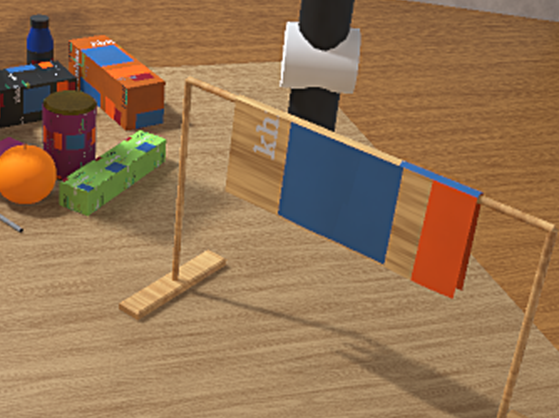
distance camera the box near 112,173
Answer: Approximately 137 centimetres
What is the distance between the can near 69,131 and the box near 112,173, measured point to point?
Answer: Approximately 8 centimetres
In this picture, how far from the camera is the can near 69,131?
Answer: Approximately 137 centimetres
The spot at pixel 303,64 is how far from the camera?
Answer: Approximately 136 centimetres
